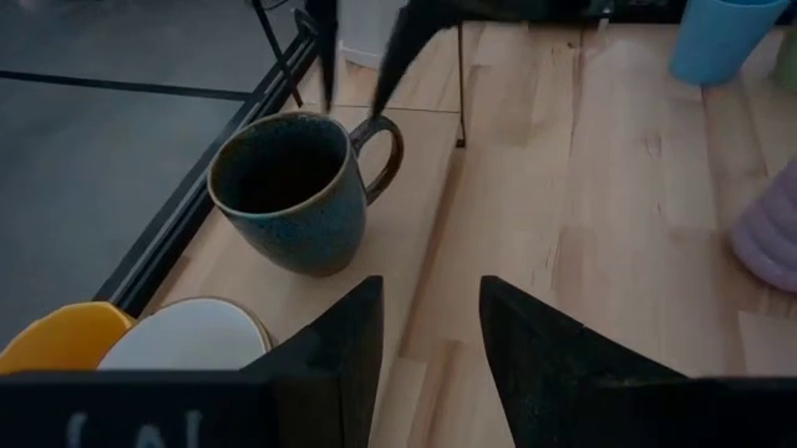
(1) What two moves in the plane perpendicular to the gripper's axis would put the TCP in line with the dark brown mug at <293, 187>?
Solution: Left: 0.099 metres, down: 0.026 metres.
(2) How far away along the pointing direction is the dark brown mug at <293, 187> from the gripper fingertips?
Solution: 0.223 metres.
